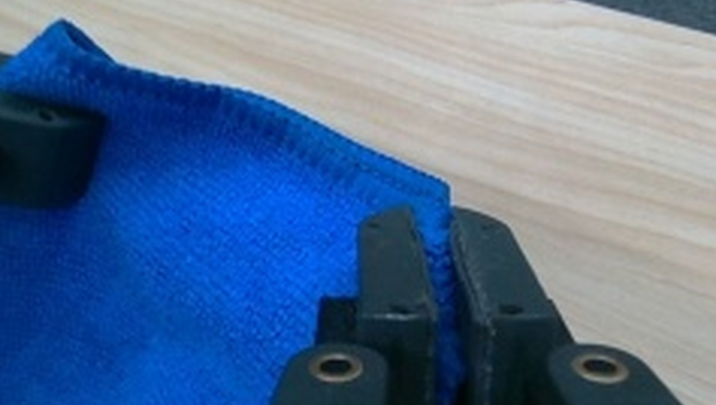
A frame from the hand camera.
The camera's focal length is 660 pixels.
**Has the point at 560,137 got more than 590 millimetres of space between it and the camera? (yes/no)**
No.

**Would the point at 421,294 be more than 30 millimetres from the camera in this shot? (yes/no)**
Yes.

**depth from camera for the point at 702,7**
1142 millimetres.

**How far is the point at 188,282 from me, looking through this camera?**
108 millimetres.

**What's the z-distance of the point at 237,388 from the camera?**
97 millimetres.

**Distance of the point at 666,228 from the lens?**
237 millimetres.

